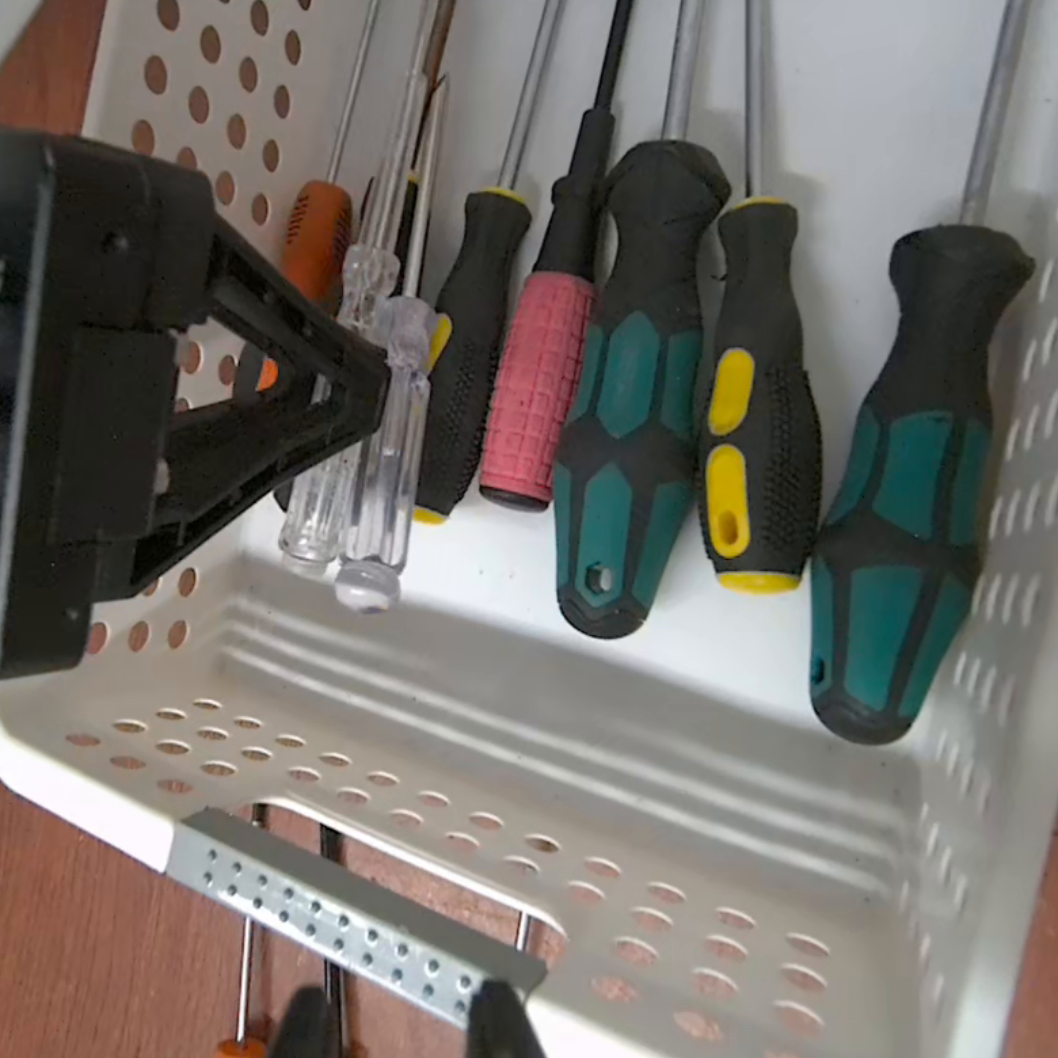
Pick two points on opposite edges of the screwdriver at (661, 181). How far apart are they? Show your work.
Actual span ≈ 2.8 cm
Edge pixels: (611, 175), (729, 191)
Span in the image = √((729 - 611)² + (191 - 175)²) = 119 px
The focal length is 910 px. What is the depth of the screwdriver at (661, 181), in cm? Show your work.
Depth = focal length · actual span / span in the image = 910 · 2.8 / 119 = 21.4 cm
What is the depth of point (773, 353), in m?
0.203
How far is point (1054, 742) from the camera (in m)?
0.125
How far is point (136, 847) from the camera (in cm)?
19.5
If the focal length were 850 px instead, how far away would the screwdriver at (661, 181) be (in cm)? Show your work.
Depth = focal length · actual span / span in the image = 850 · 2.8 / 119 = 20.0 cm
